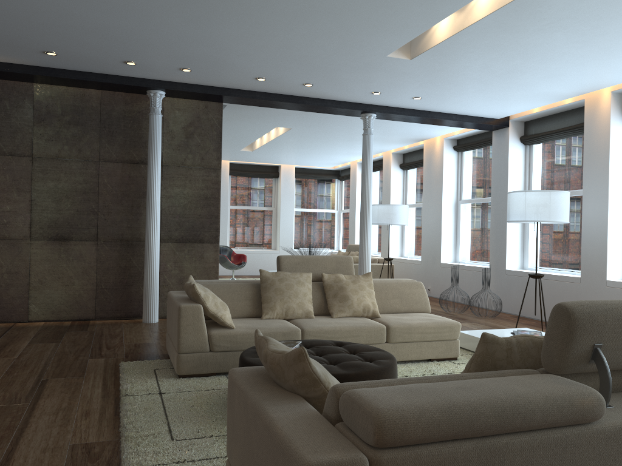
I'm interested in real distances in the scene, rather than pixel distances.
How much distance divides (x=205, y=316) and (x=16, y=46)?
3.45 m

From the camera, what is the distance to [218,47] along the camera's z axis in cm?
538

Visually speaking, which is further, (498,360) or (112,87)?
(112,87)

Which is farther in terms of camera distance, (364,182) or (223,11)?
(364,182)

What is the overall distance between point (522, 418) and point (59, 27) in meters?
5.08

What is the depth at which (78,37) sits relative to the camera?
17.1ft

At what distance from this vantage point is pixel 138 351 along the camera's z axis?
5.14 metres

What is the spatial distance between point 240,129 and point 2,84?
4047mm

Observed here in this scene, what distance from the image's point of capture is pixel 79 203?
6.70m

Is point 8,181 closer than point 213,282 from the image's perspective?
No

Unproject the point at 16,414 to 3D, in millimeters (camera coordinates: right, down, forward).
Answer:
(-1818, 1120, 3327)

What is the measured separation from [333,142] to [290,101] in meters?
3.73

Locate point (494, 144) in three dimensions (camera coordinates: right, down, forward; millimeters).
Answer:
(2958, -1423, 8673)

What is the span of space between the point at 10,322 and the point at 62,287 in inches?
27.7

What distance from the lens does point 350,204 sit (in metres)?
14.0

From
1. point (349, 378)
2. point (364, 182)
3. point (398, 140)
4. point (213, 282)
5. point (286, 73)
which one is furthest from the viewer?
point (398, 140)

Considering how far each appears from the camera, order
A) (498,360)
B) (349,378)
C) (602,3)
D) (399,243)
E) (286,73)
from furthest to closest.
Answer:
(399,243), (286,73), (602,3), (349,378), (498,360)

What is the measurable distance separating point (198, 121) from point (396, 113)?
2779mm

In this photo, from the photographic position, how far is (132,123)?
22.6ft

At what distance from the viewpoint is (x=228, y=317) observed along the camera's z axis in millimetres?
4337

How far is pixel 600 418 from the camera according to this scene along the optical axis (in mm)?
1681

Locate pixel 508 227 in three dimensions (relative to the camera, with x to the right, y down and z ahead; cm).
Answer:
(307, -8, 837)

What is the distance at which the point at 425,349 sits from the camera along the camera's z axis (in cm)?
485
